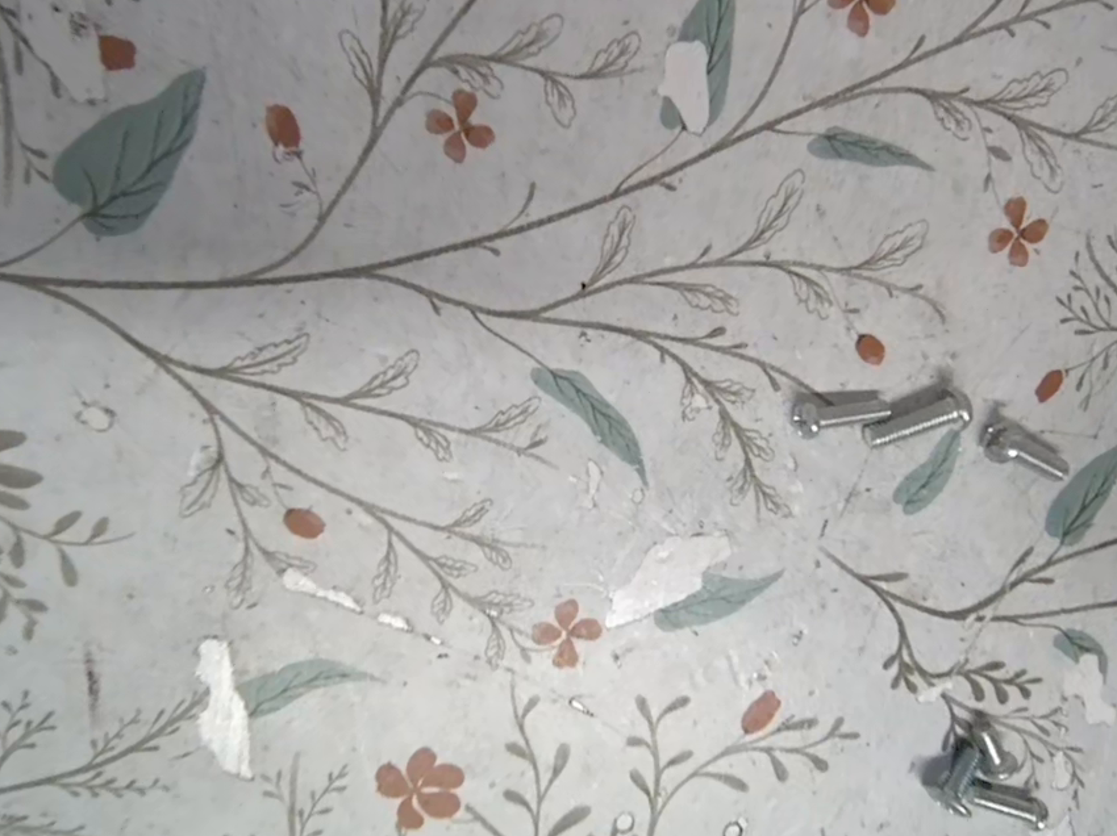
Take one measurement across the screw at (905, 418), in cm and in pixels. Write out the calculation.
Physical size: about 2.4 cm
Opposite edges: (863, 429), (967, 402)
Size in the image = sqrt((967 - 863)^2 + (429 - 402)^2) = 107 px
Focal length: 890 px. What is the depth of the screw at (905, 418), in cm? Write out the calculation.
Distance = focal length * physical size / size in the image = 890 * 2.4 / 107 = 20.0 cm
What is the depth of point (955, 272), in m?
0.199
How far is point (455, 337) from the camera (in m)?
0.179
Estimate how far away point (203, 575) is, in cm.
17.8
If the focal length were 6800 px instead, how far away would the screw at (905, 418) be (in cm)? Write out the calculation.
Distance = focal length * physical size / size in the image = 6800 * 2.4 / 107 = 152.5 cm
